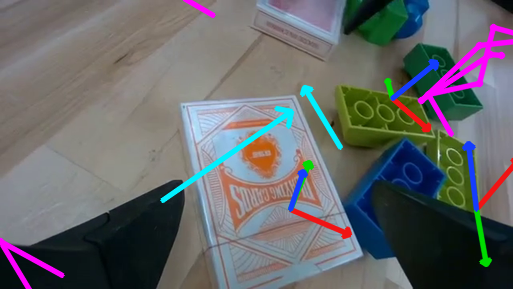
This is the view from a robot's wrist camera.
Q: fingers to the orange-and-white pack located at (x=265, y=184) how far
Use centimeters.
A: 1.2
